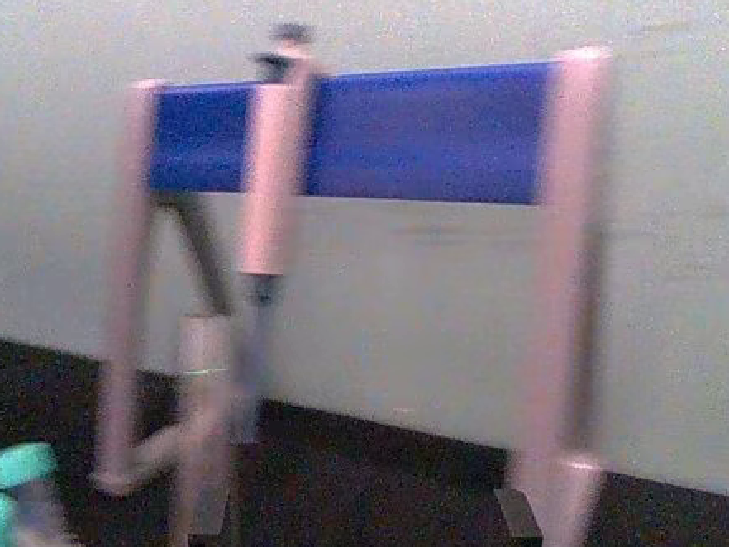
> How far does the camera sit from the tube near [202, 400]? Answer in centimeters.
20.7 centimeters
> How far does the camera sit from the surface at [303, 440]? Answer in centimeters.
49.5 centimeters
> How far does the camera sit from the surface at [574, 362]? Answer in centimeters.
30.3 centimeters
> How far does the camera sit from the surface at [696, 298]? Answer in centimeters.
40.4 centimeters
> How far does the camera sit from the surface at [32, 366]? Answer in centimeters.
65.1 centimeters
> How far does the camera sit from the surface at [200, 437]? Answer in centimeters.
20.7 centimeters
